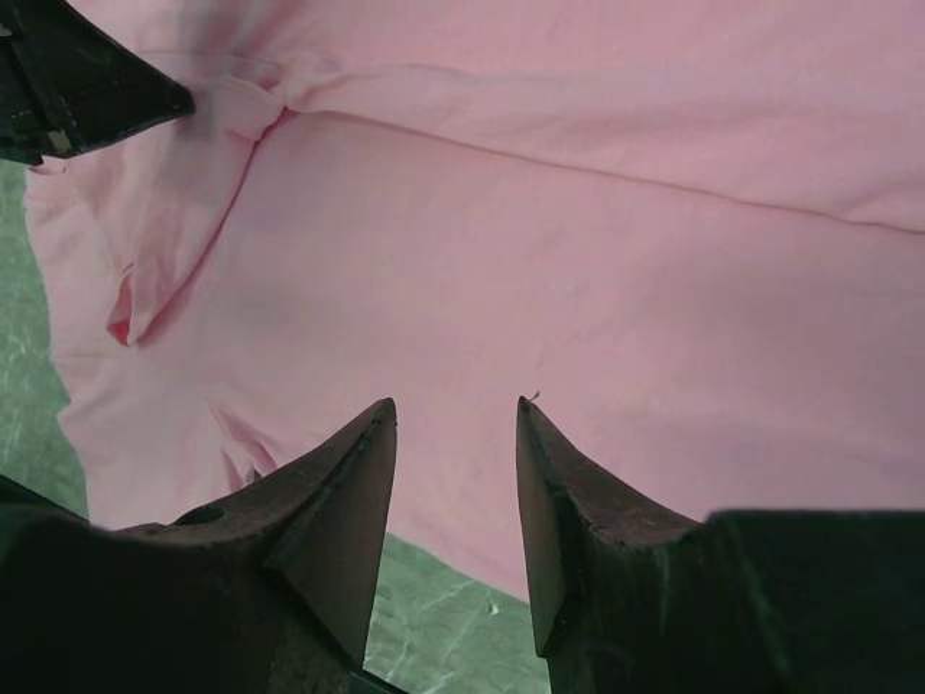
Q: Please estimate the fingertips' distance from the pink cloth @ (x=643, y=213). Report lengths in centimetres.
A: 13.8 centimeters.
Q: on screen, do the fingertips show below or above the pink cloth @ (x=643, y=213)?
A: Below.
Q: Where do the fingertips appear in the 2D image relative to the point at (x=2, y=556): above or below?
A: Above.
